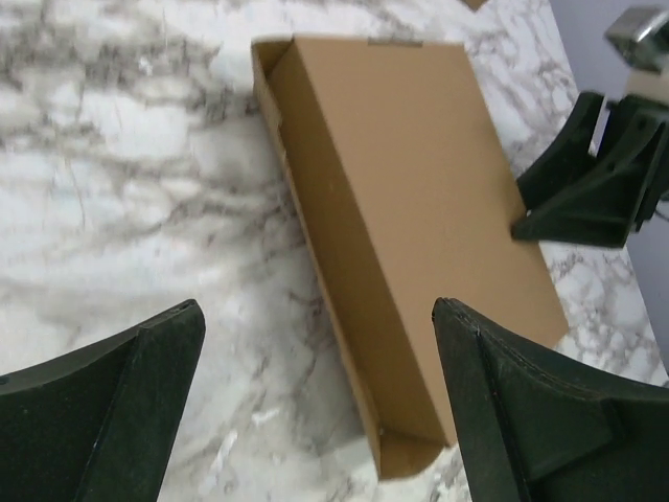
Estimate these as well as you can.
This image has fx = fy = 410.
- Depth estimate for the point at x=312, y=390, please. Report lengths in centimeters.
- Depth: 26.5 cm.
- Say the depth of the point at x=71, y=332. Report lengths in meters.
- About 0.198 m from the camera.
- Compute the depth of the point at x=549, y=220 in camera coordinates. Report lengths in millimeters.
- About 316 mm.
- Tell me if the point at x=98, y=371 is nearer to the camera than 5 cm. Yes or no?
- no
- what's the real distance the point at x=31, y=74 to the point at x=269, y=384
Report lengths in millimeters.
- I'd say 212 mm.
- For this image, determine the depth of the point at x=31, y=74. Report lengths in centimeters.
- 21.2 cm or so.
